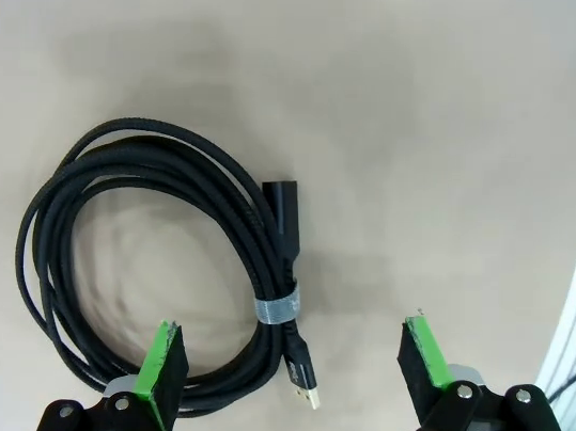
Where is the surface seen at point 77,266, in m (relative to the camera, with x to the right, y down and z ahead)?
(-0.107, 0.025, 0.176)

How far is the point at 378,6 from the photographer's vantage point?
0.15 metres

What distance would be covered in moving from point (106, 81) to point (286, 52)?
0.272ft

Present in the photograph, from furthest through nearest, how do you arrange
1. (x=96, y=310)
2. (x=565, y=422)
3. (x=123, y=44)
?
1. (x=565, y=422)
2. (x=96, y=310)
3. (x=123, y=44)

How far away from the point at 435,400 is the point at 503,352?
111 millimetres

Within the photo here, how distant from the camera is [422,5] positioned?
0.483 ft

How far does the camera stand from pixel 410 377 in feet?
0.41

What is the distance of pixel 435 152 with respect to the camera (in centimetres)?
16.1

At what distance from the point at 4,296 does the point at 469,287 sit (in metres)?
0.26

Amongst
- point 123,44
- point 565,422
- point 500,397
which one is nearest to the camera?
point 500,397

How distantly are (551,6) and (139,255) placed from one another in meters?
0.24

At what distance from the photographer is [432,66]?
153mm

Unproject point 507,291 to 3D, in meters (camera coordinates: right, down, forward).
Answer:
(0.112, 0.038, 0.174)

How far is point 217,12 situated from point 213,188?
0.08m

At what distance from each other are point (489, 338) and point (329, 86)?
0.495 ft

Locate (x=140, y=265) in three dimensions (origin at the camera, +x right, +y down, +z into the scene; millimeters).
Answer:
(-70, 23, 175)

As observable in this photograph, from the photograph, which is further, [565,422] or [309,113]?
[565,422]

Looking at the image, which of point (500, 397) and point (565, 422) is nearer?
point (500, 397)

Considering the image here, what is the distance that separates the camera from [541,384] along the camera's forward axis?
13.96 inches

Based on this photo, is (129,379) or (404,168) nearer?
(129,379)

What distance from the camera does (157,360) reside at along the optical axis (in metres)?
0.12

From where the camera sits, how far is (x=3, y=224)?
6.80 inches

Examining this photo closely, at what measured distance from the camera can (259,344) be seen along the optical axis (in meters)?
0.16
